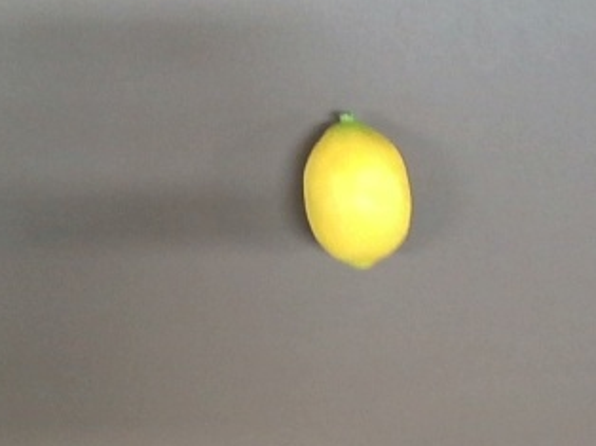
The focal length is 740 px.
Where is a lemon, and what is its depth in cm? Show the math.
Position in the image: (355, 175)
Opposite edges: (309, 152), (405, 238)
Span in the image = sqrt((405 - 309)^2 + (238 - 152)^2) = 129 px
Physical span: about 7.4 cm
Distance from the camera = focal length * physical span / span in the image = 740 * 7.4 / 129 = 42.4 cm
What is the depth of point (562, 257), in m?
0.48
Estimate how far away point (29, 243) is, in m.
0.47
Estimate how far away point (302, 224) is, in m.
0.47
